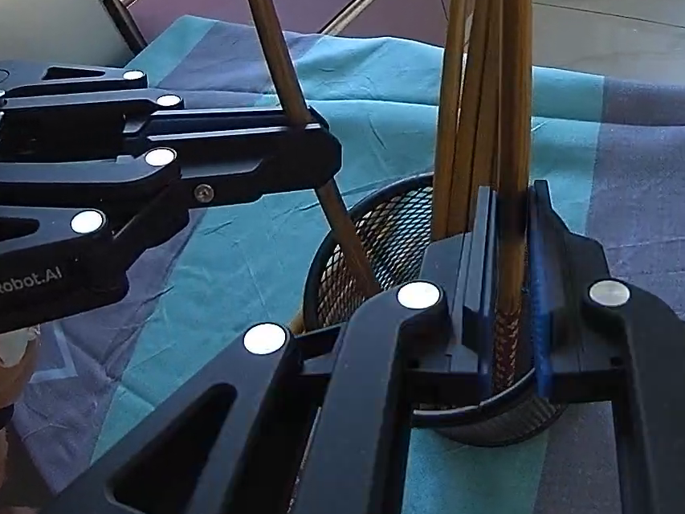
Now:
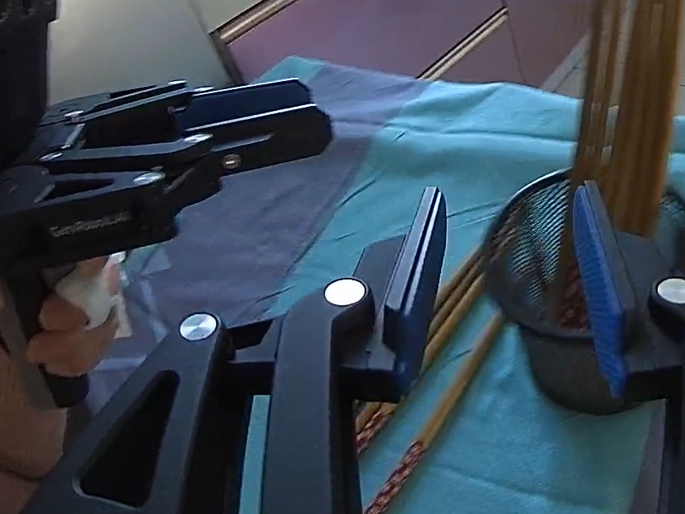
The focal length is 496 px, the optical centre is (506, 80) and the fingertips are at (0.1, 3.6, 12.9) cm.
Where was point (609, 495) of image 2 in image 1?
out of view
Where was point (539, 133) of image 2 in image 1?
[424, 98]
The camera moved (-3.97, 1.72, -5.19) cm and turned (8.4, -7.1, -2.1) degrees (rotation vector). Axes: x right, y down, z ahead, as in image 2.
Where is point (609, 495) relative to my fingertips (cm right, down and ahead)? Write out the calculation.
Match in image 1: out of view, so can't triangulate
Depth: about 15.9 cm
Right of the camera: about 4.6 cm
Down from the camera: about 18.6 cm
Offset = (right, down, depth) - fingertips = (4.6, 18.6, 15.9) - (0.1, 3.6, 12.9) = (4.5, 15.0, 3.0) cm
Is that point where the fingertips would close? no
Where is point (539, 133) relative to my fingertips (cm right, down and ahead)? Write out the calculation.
Match in image 1: (424, 98)
Lens distortion: small
With the camera's turn undone = (424, 98) rotated by (-8.4, 7.1, 2.1) degrees = (484, 169)
Parallax in x = 484 - 539 = -55 px
Pixels from centre = 484 - 506 = -22 px
Depth = (focal length * move right - pixels from centre * move ahead) / parallax = (496 * (-3.97) - (-22) * (-5.19)) / (-55) = (-1969.12 - 114.18) / (-55) = -2083.3 / (-55) = 37.9 cm
Right of the camera = (x - centre x) * depth / focal length = (539 - 506) * 37.9 / 496 = 2.5 cm
Down from the camera = (y - centre y) * depth / focal length = (133 - 80) * 37.9 / 496 = 4.0 cm
Offset = (right, down, depth) - fingertips = (2.5, 4.0, 37.9) - (0.1, 3.6, 12.9) = (2.4, 0.4, 25.0) cm
Is that point where the fingertips would close? no
